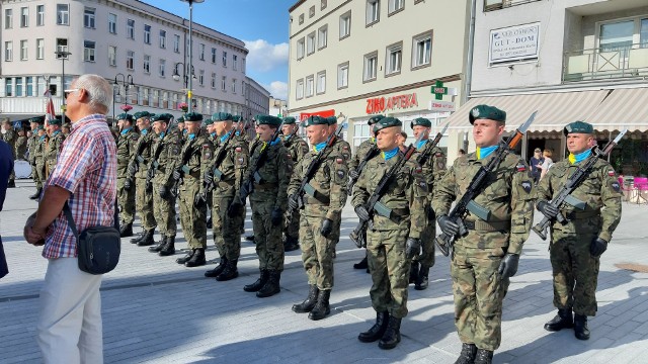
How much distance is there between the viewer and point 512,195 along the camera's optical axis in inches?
142

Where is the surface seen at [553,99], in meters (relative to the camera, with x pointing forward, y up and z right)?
(15.34, 2.71, 7.52)

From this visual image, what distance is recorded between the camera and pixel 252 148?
6.01m

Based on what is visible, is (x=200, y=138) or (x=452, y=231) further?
(x=200, y=138)

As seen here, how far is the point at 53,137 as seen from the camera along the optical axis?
11.6 meters

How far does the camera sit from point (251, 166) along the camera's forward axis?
5.70 meters

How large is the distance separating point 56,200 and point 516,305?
4.84m

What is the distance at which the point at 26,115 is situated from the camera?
40.2m

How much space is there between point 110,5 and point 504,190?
45.7 metres

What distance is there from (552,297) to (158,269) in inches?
203

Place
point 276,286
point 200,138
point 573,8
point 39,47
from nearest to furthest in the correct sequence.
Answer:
point 276,286
point 200,138
point 573,8
point 39,47

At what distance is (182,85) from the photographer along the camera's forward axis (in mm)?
50062

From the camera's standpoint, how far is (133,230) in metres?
9.16

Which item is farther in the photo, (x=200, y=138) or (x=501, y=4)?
(x=501, y=4)

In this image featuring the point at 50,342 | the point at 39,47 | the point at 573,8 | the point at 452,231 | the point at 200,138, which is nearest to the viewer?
the point at 50,342

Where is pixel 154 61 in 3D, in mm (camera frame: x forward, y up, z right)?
(46312, 11974, -16784)

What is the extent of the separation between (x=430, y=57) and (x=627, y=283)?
14017 mm

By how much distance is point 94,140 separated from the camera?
2.66 metres

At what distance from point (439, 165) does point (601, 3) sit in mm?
11659

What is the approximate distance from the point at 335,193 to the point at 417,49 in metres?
16.7

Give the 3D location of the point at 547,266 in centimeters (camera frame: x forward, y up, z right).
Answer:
(727, -131, 347)

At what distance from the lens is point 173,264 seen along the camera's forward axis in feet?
22.3
